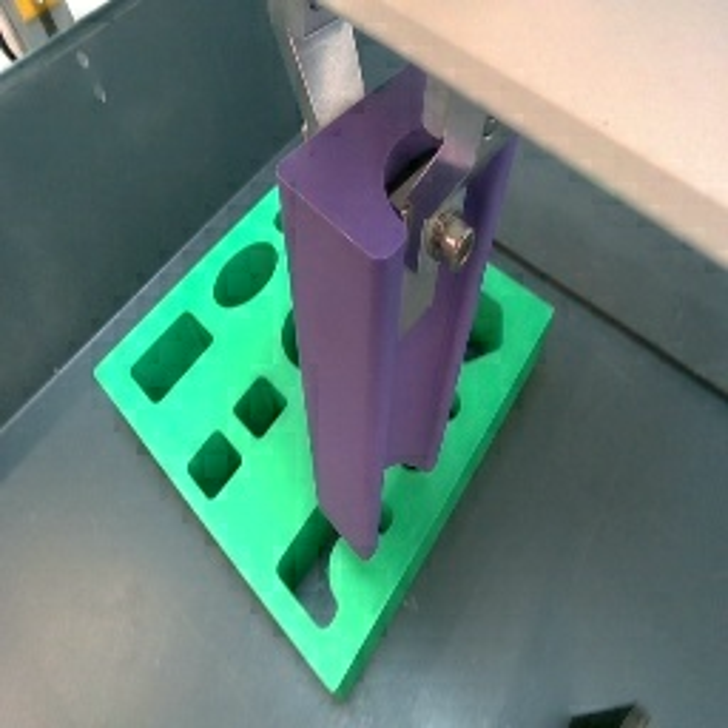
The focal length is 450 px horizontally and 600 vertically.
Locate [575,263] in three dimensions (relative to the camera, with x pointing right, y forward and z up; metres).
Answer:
(0.179, 0.358, 0.062)

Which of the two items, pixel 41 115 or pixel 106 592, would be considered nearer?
pixel 106 592

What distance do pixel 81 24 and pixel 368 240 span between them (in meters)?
0.343

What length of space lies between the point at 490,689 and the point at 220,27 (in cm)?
43.9

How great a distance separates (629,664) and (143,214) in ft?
1.428

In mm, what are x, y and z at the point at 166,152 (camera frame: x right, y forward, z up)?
(-166, 388, 140)

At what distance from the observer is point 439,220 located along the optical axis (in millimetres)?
120

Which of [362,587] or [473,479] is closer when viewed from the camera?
[362,587]

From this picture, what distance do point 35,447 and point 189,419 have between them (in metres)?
0.153

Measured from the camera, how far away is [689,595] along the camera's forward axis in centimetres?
26.9

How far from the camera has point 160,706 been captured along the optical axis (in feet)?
0.857

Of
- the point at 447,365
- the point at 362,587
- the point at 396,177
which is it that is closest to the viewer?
the point at 396,177

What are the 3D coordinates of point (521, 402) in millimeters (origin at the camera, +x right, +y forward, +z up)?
(125, 332, -22)

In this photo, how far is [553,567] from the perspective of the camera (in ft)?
0.922

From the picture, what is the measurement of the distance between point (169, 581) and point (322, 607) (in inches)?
4.09

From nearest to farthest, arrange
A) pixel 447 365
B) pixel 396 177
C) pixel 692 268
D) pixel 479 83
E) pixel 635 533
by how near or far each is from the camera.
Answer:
1. pixel 479 83
2. pixel 396 177
3. pixel 447 365
4. pixel 635 533
5. pixel 692 268

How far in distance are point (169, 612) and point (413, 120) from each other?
0.891 feet

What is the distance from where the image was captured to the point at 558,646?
26.2 cm

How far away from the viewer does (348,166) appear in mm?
115

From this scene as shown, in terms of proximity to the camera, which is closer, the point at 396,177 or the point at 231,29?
the point at 396,177

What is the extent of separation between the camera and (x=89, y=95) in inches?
13.24

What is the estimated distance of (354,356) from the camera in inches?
5.11

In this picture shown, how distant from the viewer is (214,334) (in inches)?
12.33
